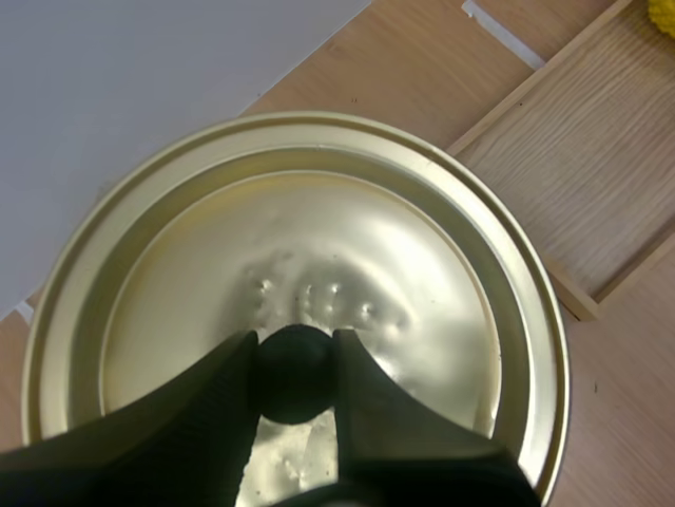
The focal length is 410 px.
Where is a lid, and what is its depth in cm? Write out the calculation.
Position in the image: (324, 221)
Edges: (57, 264), (560, 320)
Span in the image = sqrt((560 - 57)^2 + (320 - 264)^2) = 506 px
Physical span: about 16.4 cm
Distance from the camera = focal length * physical span / span in the image = 410 * 16.4 / 506 = 13.3 cm
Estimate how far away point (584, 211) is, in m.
0.31
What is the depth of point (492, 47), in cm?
34.6
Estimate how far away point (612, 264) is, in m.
0.30
